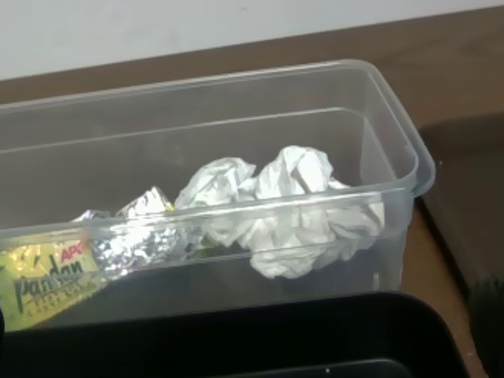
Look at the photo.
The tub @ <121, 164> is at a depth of 35.2 cm.
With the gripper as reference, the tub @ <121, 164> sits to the left.
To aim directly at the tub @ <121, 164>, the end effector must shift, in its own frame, down.
